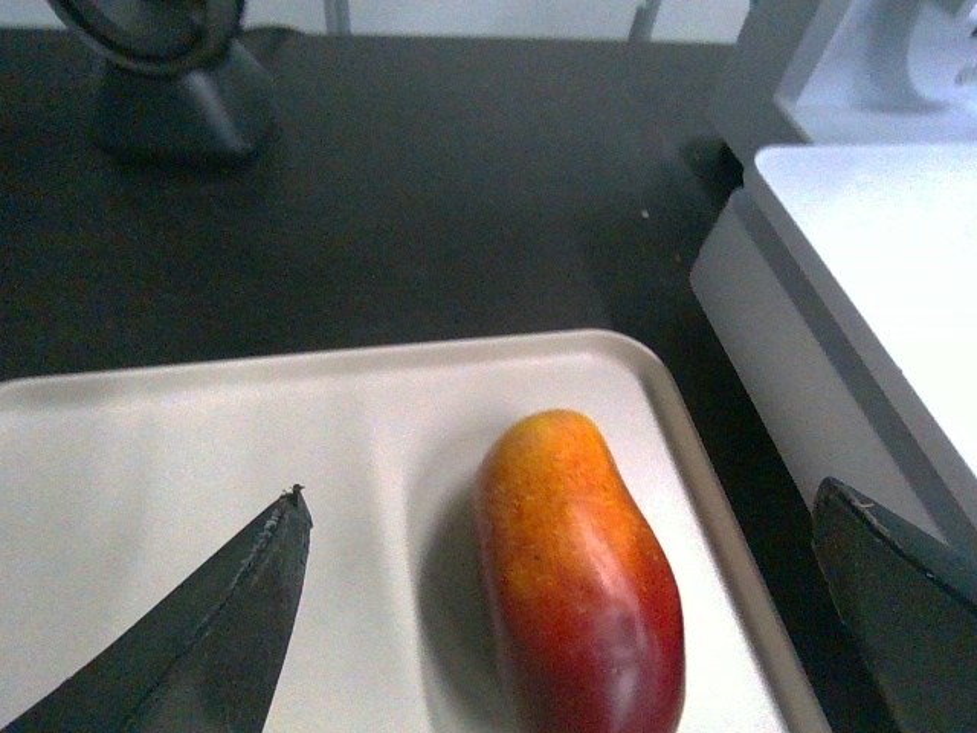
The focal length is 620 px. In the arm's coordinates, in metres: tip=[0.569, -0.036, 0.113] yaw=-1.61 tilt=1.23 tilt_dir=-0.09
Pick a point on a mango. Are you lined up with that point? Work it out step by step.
Mango: pixel (580, 573)
Spot straight below the gripper: (497, 675)
Offset right in the picture ~ 0.022 m
Offset up in the picture ~ 0.022 m
Picture right, in the arm's axes = (cos(yaw), sin(yaw)) = (cos(-1.61), sin(-1.61)) = (-0.039, -0.999)
Picture up, in the arm's axes = (-sin(yaw), cos(yaw)) = (0.999, -0.039)
Move = offset right * picture right + offset up * picture up = 0.022 * (-0.039, -0.999) + 0.022 * (0.999, -0.039) = (0.021, -0.023) m
New position = tip + move = (0.569, -0.036) + (0.021, -0.023) = (0.590, -0.059) m
Length of the move = sqrt(0.021**2 + (-0.023)**2) = 0.031 m
Lined up (within 0.02 m)? 0.031 >= 0.02, so no
